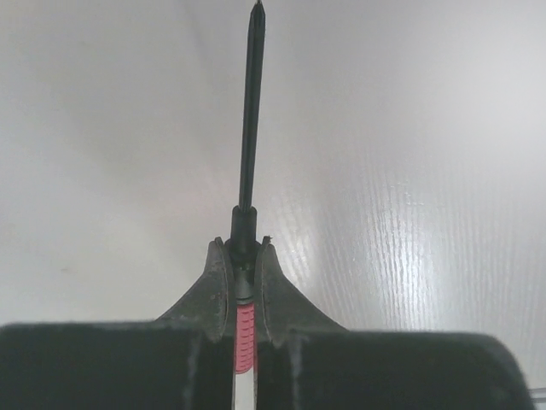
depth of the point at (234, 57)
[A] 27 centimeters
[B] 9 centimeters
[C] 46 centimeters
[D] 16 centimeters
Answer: [D] 16 centimeters
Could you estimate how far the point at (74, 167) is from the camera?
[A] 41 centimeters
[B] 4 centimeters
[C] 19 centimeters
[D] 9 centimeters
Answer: [C] 19 centimeters
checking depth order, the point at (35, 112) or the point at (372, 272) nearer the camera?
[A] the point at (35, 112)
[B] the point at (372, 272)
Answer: [A] the point at (35, 112)
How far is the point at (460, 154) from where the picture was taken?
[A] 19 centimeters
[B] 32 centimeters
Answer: [A] 19 centimeters
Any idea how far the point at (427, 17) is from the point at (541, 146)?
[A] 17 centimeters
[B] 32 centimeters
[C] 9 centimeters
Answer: [C] 9 centimeters
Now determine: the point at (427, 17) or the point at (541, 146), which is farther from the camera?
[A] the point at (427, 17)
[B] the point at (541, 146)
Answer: [B] the point at (541, 146)
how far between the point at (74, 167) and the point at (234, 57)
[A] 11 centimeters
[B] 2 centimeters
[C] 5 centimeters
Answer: [A] 11 centimeters
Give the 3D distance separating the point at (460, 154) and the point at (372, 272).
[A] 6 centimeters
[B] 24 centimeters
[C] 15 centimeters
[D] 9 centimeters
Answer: [D] 9 centimeters
